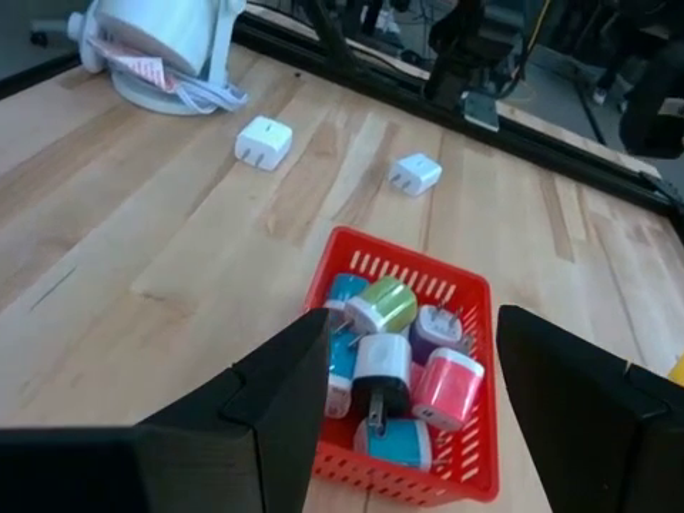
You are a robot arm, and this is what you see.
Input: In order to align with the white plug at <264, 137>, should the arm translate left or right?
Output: left
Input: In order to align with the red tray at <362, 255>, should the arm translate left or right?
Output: left
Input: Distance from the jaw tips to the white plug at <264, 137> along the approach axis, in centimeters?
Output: 33.4 cm
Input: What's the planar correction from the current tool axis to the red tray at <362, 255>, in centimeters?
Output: left: 2.4 cm; down: 5.8 cm
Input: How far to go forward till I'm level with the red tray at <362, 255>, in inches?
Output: 7.8 in
